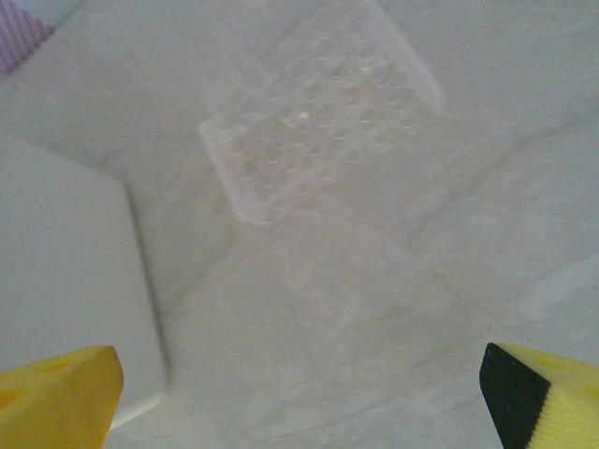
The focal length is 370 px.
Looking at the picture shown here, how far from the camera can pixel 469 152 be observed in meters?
0.21

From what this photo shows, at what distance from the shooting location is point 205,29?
303mm

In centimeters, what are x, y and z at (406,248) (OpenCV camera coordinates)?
(6.5, 1.3, 21.4)

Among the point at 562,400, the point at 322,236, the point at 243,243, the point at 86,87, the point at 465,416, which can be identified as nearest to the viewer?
the point at 562,400

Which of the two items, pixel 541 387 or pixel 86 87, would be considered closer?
pixel 541 387

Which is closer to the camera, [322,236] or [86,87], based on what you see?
[322,236]

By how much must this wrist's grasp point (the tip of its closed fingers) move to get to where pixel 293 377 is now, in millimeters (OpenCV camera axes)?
(-3, 61, 138)

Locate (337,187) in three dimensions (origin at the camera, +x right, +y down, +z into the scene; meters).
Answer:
(0.027, -0.025, 0.237)

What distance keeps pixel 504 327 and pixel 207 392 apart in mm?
192

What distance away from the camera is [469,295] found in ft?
0.65

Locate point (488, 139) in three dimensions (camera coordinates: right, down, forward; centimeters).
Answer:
(10.8, -4.8, 20.4)

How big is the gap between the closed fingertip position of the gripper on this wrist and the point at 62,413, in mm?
52

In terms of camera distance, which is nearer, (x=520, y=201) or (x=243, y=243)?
(x=520, y=201)

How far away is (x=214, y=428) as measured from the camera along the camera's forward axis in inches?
9.77

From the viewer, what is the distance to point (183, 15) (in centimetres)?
31.6

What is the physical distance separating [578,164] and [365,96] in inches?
4.85

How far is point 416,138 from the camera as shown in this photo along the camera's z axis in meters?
0.22

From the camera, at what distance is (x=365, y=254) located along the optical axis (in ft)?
0.73

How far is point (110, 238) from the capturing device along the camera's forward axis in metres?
0.27

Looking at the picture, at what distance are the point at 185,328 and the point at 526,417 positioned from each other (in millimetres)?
235

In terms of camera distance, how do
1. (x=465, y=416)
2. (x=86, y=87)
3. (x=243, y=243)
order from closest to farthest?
1. (x=465, y=416)
2. (x=243, y=243)
3. (x=86, y=87)

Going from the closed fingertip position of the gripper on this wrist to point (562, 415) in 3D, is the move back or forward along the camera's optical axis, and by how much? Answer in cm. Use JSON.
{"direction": "back", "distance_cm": 2.7}

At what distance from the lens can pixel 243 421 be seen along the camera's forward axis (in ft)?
0.79

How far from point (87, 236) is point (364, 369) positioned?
0.20 m

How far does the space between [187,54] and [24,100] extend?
0.22 metres

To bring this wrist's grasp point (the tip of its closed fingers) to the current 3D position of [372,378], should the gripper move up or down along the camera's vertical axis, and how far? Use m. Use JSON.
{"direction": "down", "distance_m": 0.053}

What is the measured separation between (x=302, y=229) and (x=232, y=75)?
0.451 ft
